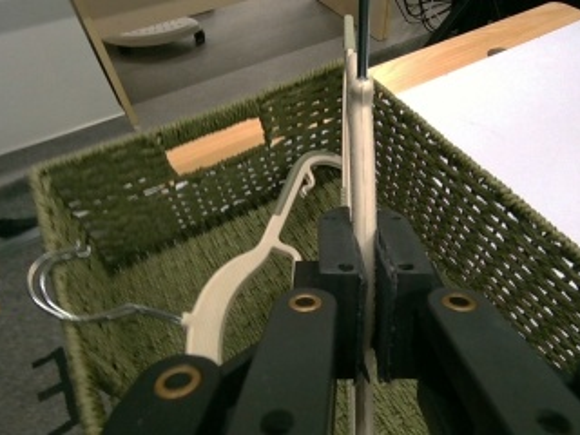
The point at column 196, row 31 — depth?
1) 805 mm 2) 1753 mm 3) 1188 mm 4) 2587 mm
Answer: 2)
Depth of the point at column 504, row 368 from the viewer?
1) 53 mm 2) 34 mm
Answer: 1)
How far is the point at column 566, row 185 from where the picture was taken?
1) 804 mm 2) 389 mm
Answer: 2)
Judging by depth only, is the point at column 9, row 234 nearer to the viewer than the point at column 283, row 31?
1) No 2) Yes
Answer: 2)
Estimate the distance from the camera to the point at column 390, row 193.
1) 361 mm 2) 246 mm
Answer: 1)
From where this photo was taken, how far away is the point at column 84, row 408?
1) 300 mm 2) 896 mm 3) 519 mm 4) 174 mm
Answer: 4)
